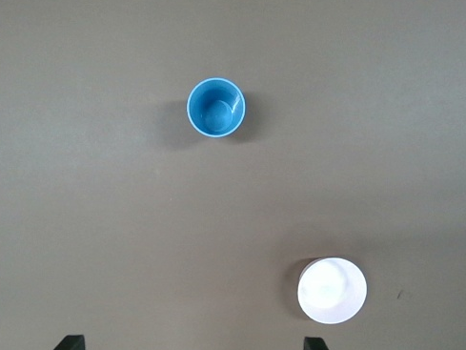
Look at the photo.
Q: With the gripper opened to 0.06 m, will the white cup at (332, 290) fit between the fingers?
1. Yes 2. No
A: 2.
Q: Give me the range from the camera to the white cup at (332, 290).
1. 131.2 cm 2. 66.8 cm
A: 2.
